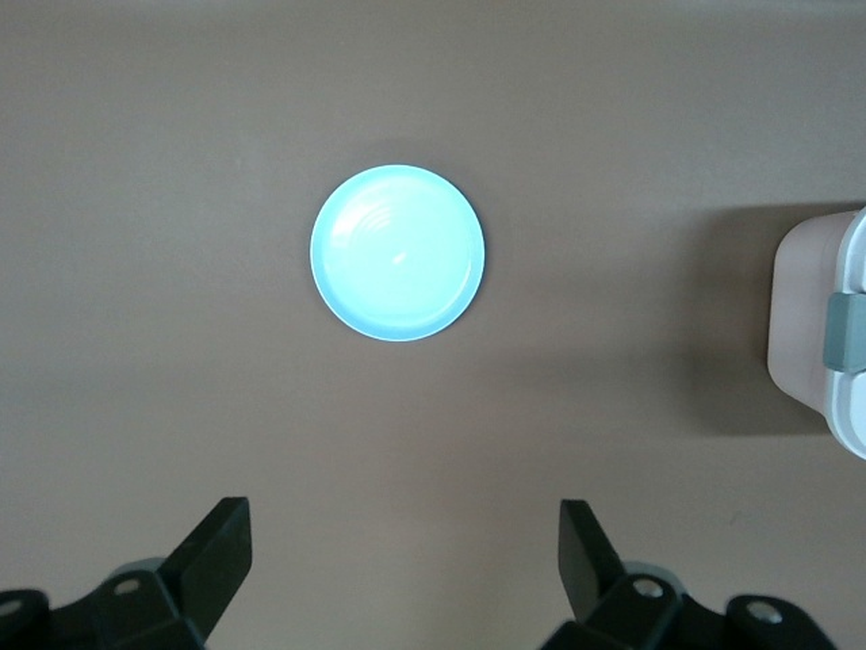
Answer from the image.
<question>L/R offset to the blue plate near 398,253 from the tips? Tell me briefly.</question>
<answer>3.2 centimeters to the left, approximately.</answer>
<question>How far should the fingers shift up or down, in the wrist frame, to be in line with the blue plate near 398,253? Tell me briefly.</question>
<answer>Jog 10.9 centimeters up.</answer>
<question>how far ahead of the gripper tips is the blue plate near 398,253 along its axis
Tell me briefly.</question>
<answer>Something like 41.4 centimeters.</answer>
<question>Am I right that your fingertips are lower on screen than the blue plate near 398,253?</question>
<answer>Yes.</answer>
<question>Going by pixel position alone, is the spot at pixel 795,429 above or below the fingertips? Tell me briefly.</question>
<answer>The spot at pixel 795,429 appears above the fingertips in the camera image.</answer>
